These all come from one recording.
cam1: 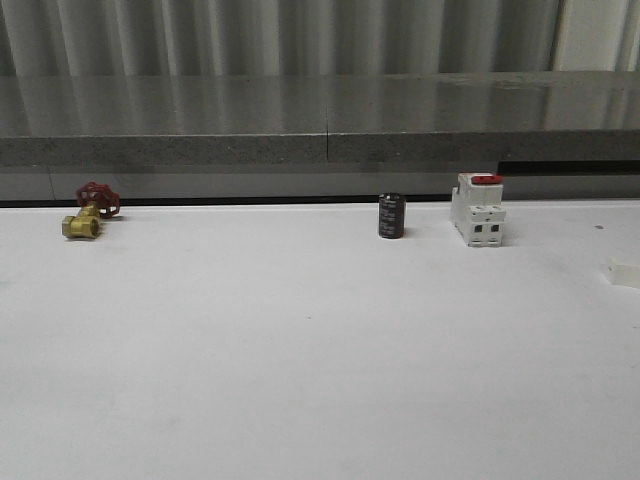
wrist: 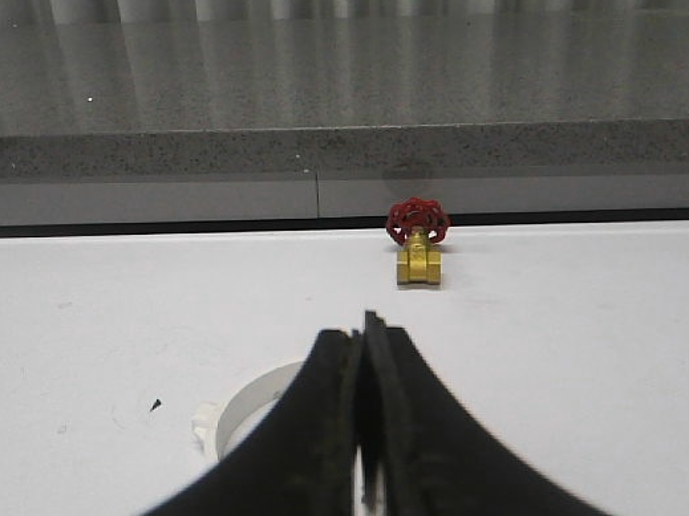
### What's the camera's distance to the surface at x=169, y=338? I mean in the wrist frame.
45.6 cm

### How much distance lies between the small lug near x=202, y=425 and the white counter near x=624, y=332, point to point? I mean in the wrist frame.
27.5 cm

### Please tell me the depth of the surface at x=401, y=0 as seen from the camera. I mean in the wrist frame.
104.3 cm

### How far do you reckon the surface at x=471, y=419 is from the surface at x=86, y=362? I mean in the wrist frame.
39.7 cm

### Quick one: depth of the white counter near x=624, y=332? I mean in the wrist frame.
43.4 cm

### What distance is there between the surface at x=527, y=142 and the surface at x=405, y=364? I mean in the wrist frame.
46.9 cm

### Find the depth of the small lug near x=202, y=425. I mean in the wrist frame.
37.1 cm

